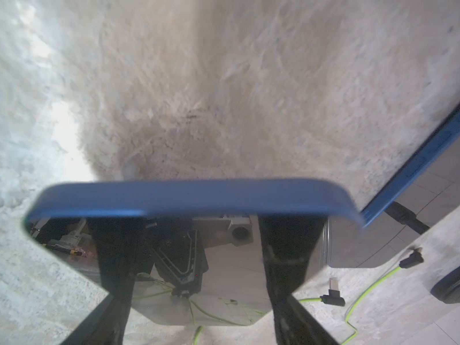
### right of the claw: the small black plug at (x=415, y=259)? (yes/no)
yes

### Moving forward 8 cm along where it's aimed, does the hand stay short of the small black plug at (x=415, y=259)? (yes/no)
no

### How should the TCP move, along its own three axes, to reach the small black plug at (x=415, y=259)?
right by 19.1 cm, down by 4.9 cm and forward by 6.0 cm

